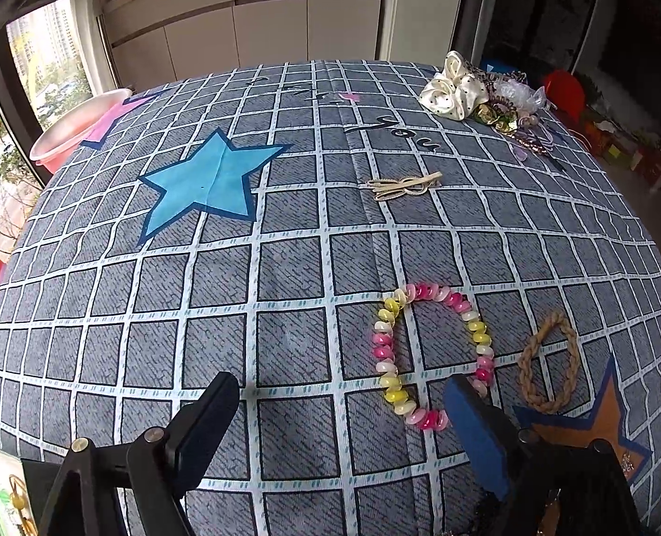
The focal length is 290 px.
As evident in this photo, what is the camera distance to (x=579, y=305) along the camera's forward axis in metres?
0.14

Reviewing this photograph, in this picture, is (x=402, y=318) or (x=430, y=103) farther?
(x=430, y=103)

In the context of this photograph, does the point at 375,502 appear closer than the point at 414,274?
Yes

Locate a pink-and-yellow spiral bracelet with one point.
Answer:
(430, 352)

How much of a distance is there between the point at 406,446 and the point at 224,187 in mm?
190

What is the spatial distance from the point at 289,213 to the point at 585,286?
0.22 meters

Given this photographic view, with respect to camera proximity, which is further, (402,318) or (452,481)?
(402,318)

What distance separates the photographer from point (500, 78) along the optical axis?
279 millimetres

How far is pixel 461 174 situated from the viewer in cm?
20.3

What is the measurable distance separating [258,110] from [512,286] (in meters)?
0.27

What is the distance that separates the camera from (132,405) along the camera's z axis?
0.11 meters

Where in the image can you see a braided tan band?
[548, 366]

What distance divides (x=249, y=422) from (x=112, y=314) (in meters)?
0.11

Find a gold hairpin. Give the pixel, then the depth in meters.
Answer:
[402, 185], 0.188 meters

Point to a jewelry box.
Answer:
[3, 506]

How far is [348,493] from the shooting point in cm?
9.3

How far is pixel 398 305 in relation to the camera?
13.7 centimetres

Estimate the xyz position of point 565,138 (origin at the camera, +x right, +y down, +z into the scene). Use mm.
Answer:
(343, -207, 293)

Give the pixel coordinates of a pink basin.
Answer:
(74, 131)

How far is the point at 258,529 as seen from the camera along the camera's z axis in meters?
0.08

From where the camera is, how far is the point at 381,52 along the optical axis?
96.8cm

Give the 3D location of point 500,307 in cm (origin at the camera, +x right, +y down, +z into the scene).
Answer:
(9.5, 2.0, 14.1)
